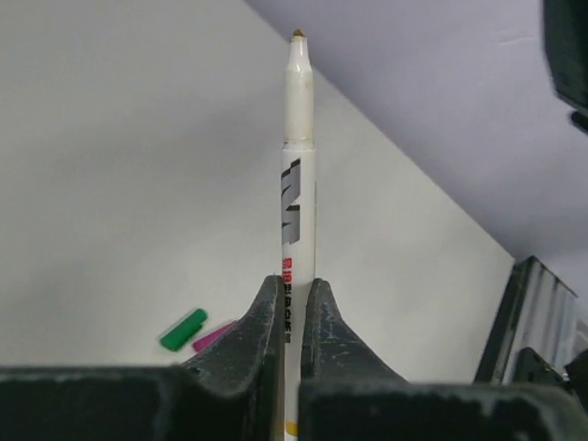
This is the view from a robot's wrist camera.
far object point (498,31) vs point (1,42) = Point (498,31).
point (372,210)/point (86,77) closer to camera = Point (86,77).
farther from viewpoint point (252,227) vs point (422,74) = Point (422,74).
